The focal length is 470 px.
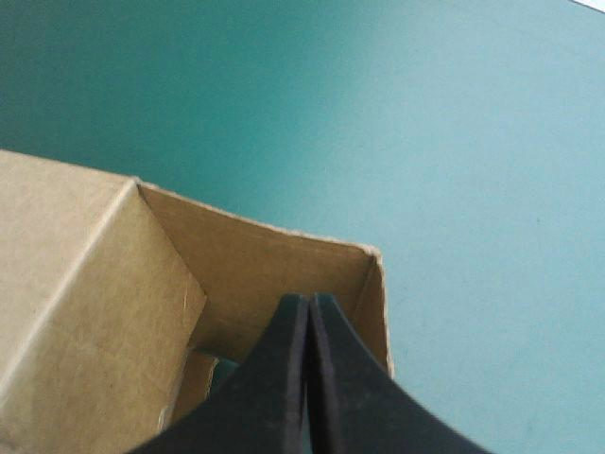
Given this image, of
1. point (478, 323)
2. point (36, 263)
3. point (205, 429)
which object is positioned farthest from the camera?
point (478, 323)

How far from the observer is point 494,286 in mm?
342

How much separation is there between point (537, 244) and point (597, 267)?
4.4cm

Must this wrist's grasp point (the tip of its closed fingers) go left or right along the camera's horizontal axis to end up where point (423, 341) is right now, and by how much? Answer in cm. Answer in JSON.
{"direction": "right", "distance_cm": 8.4}

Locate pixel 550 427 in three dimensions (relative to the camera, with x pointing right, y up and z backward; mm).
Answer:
(166, -148, -313)

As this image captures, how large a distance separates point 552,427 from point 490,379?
0.048 meters

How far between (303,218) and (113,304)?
192 millimetres

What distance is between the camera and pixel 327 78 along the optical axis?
0.403m

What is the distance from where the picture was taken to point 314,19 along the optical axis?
42.4 cm

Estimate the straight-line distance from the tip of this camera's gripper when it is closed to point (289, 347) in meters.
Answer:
0.032

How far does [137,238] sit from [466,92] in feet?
0.997

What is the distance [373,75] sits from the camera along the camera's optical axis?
1.319 ft

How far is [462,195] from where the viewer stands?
364mm

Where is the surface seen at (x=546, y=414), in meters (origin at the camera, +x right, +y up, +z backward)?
(0.164, -0.140, -0.316)

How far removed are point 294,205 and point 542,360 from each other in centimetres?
20.6

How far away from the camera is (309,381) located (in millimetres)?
101

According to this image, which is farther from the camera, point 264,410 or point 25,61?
point 25,61

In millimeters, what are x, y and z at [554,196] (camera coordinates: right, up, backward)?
(194, 7, -361)

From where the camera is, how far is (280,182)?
37.3cm

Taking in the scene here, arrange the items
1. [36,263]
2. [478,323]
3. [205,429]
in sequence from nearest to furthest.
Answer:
[205,429], [36,263], [478,323]

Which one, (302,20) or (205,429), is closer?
(205,429)

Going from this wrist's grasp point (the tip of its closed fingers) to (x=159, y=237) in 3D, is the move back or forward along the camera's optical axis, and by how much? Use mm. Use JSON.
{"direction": "forward", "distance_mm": 88}

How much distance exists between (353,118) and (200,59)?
0.144m

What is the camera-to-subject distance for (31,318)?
15.4cm

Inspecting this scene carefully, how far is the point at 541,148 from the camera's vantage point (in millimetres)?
373

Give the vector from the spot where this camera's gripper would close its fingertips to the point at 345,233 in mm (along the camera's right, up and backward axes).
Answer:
(32, 11, -235)

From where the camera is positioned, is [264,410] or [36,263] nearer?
[264,410]
